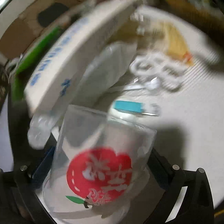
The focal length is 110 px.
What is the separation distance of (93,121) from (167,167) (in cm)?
8.3

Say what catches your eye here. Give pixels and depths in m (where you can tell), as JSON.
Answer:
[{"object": "white ring holder", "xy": [157, 72]}, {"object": "teal-capped tube", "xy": [129, 107], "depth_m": 0.171}]

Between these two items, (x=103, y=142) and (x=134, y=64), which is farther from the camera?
(x=134, y=64)

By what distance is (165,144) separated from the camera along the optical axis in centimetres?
14.7

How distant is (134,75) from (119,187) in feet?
0.600

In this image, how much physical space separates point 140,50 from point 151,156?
0.673 ft

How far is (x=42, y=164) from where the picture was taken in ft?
0.226

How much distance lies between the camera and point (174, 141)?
14.2 centimetres

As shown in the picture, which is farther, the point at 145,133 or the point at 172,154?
the point at 172,154

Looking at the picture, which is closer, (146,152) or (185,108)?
(146,152)

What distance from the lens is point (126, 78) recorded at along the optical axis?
0.199 meters

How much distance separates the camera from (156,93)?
0.173 meters

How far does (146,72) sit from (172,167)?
16.6cm

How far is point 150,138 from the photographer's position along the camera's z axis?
0.327 ft

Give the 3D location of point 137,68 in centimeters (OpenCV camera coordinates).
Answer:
(5.1, -8.4, 19.0)

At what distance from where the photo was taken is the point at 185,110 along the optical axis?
0.147m

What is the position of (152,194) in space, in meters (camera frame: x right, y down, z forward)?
(0.072, 0.134, 0.125)

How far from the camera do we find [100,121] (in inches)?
4.19
